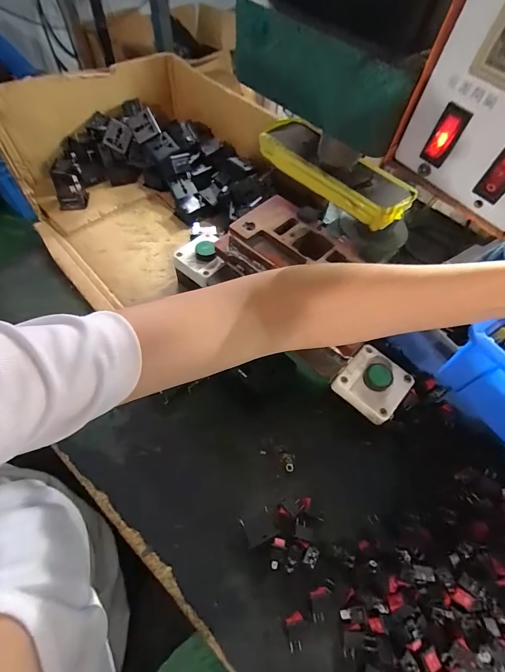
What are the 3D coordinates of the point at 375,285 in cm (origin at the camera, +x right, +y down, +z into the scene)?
(8.4, -3.5, 23.7)

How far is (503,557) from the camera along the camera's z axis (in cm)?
31.1

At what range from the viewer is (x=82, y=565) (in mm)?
224

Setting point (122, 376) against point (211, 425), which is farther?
point (211, 425)

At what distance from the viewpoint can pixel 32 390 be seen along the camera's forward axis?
168mm

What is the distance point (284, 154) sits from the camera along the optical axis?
12.51 inches

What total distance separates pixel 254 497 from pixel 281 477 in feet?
0.122

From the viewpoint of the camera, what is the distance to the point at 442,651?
0.949 ft

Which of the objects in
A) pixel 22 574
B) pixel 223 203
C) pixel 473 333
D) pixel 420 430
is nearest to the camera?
pixel 22 574

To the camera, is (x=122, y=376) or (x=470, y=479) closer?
(x=122, y=376)

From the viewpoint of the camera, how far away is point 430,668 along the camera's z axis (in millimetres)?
286

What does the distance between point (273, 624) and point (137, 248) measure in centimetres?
47.9

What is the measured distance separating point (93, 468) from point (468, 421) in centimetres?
41.7

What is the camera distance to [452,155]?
0.191 m

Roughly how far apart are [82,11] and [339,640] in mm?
1703

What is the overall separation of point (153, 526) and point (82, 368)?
239 mm

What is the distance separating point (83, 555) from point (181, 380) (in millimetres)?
130

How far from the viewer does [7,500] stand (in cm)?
18.9

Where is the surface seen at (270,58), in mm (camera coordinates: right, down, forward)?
(11, -176, 219)

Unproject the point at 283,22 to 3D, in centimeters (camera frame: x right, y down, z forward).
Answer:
(1.8, -18.6, 20.4)

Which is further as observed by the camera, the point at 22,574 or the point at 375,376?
the point at 375,376

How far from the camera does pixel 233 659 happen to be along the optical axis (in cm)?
29.2

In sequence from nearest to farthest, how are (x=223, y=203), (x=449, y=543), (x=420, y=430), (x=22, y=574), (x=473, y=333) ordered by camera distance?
1. (x=22, y=574)
2. (x=473, y=333)
3. (x=449, y=543)
4. (x=420, y=430)
5. (x=223, y=203)
